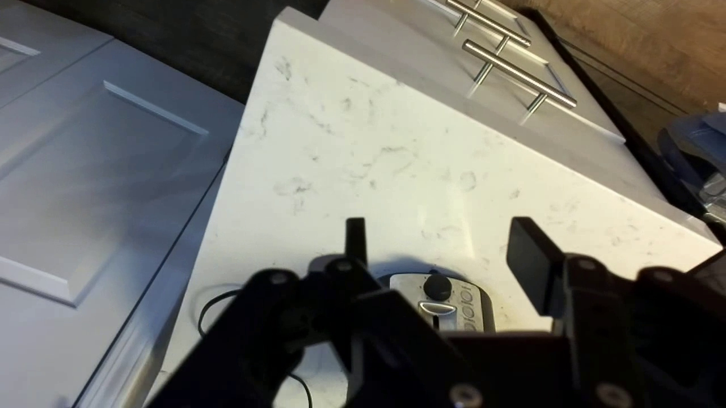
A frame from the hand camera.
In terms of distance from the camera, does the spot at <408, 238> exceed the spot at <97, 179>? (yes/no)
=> No
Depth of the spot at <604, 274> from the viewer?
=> In camera coordinates, the spot at <604, 274> has a depth of 12 centimetres.
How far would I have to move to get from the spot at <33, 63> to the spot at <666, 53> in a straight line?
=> The estimated distance from the spot at <666, 53> to the spot at <33, 63> is 173 centimetres.
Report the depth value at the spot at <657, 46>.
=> The spot at <657, 46> has a depth from the camera of 118 centimetres.
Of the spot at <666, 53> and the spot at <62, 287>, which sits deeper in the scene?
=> Of the spot at <666, 53> and the spot at <62, 287>, the camera is farther from the spot at <666, 53>.
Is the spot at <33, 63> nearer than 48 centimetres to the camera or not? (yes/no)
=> No
